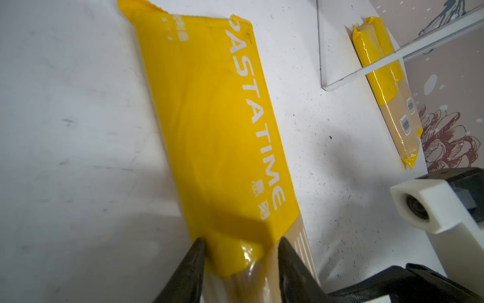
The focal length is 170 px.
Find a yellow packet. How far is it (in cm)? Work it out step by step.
Pixel: (200, 55)
Endpoints: (185, 16), (261, 258)
Apparent size = sqrt((261 - 185)^2 + (258 - 16)^2) = 254 px
Physical size ≈ 14.4 cm
Distance = focal length * physical size / apparent size = 170 * 14.4 / 254 = 9.6 cm
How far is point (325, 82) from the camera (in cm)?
23.2
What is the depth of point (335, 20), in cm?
30.2
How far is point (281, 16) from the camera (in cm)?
20.2
